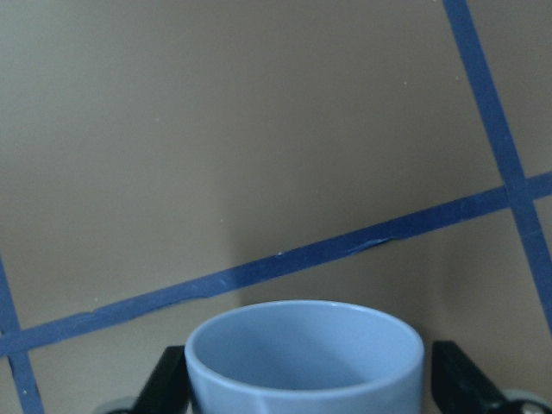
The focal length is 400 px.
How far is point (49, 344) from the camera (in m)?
0.18
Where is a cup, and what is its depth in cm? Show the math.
Location: (285, 357)
Opposite edges: (185, 357), (423, 357)
Apparent size = 423 - 185 = 238 px
True size: about 9.0 cm
Depth = focal length * true size / apparent size = 400 * 9.0 / 238 = 15.1 cm
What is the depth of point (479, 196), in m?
0.17
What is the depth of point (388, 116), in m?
0.18
